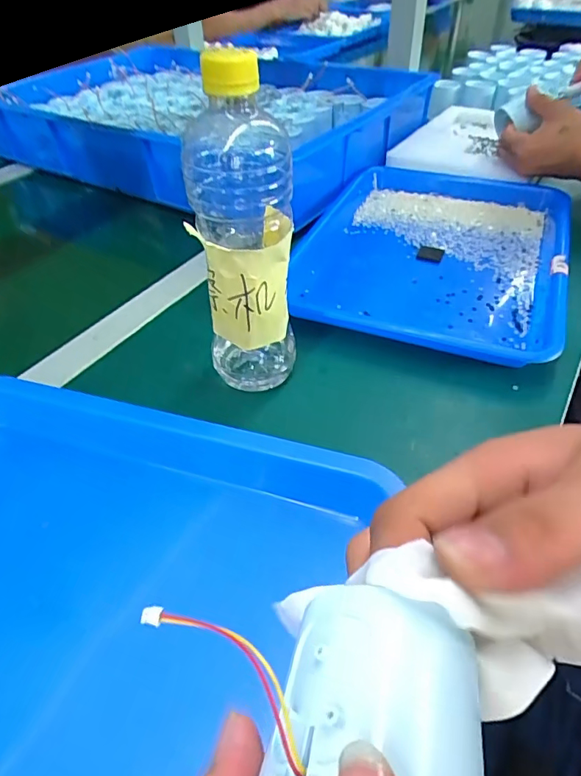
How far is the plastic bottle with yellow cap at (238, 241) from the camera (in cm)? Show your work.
Edges: (236, 47), (240, 389)
Physical size ≈ 23.3 cm
Apparent size = √((240 − 236)² + (389 − 47)²) = 342 px
Focal length ≈ 490 px
Distance = focal length × physical size / apparent size = 490 × 23.3 / 342 = 33.4 cm
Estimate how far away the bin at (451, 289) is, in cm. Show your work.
Edges: (292, 251), (568, 286)
Physical size ≈ 29.6 cm
Apparent size = √((568 − 292)² + (286 − 251)²) = 278 px
Distance = focal length × physical size / apparent size = 490 × 29.6 / 278 = 52.2 cm
